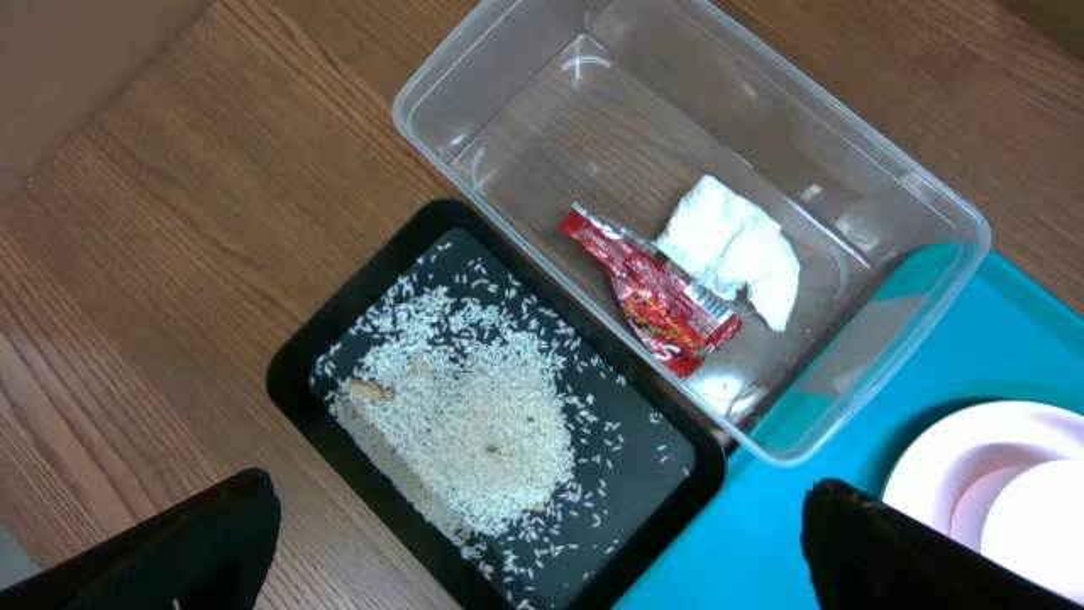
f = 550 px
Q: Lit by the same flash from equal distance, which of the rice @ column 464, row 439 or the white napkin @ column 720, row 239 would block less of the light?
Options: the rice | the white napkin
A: the white napkin
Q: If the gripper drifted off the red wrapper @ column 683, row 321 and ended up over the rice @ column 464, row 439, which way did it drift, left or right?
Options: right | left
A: left
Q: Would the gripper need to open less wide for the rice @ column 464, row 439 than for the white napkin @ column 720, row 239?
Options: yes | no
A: no
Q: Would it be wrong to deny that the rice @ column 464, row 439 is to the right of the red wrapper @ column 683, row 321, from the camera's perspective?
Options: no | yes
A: no
